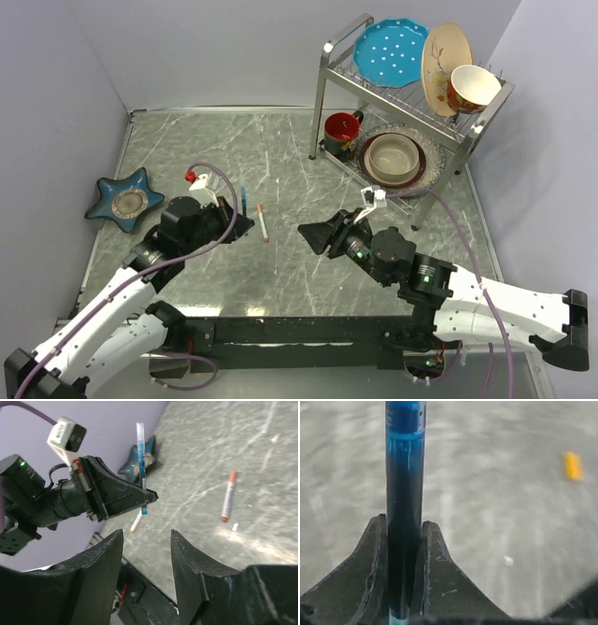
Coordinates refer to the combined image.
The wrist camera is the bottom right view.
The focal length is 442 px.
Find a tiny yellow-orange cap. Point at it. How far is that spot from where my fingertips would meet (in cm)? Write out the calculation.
Where the fingertips would meet: pixel (411, 530), depth ≈ 14.9 cm
Tiny yellow-orange cap: pixel (572, 465), depth ≈ 50.9 cm
Ahead = object depth - fingertip depth = 50.9 - 14.9 = 36.0 cm
Right of the fingertips ≈ 17.2 cm
Down from the fingertips ≈ -3.2 cm
Straight-line distance = √(ahead² + right² + down²) = √(36.0² + 17.2² + (-3.2)²) = 40.0 cm
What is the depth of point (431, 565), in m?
0.101
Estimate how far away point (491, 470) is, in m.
0.439
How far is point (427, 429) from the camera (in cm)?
39.7
